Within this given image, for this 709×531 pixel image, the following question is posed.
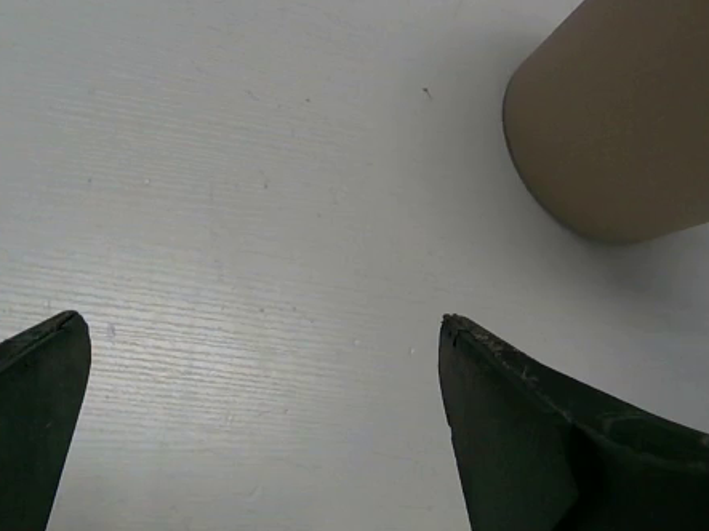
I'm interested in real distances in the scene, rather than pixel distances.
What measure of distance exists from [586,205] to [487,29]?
0.153 m

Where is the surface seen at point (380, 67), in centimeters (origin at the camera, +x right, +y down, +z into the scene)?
(1.6, -13.1, 41.8)

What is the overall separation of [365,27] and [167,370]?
0.262 meters

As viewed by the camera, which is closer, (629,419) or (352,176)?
(629,419)

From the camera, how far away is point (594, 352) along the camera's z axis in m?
0.423

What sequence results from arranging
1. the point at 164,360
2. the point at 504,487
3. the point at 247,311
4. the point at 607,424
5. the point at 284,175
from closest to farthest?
1. the point at 607,424
2. the point at 504,487
3. the point at 164,360
4. the point at 247,311
5. the point at 284,175

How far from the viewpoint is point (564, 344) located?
414mm

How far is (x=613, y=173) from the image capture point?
1.296ft

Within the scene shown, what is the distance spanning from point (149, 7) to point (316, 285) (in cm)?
19.4

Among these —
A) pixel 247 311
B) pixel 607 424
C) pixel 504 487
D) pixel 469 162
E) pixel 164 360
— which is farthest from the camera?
pixel 469 162

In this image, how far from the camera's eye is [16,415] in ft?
0.341

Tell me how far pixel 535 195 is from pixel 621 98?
0.086 meters

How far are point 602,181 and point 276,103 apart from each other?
0.675ft

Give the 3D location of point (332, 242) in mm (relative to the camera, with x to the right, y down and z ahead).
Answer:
(-14, -13, 367)

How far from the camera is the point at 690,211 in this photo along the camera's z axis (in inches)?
15.15

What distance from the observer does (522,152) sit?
0.435 metres

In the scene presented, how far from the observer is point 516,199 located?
1.423 feet

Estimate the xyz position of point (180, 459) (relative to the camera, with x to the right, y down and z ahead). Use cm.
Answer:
(-8.5, 9.4, 29.8)

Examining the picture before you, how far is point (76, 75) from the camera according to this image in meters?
0.330

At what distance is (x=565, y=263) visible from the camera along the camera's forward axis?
1.428 feet

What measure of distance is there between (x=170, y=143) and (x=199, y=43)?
0.070 metres

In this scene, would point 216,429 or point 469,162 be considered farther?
point 469,162

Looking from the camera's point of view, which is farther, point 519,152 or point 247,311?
point 519,152
